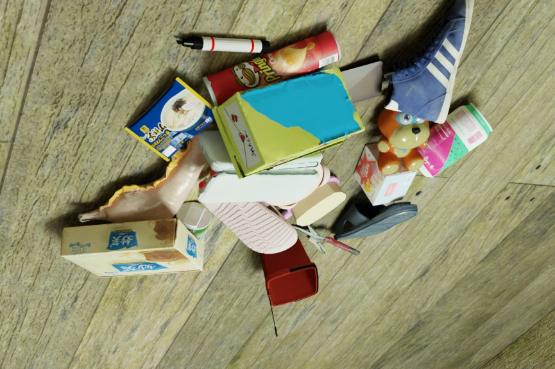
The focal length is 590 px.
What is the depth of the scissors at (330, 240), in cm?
139.2
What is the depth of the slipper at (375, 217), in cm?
134.0
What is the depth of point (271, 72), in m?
0.898
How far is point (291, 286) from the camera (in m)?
1.252
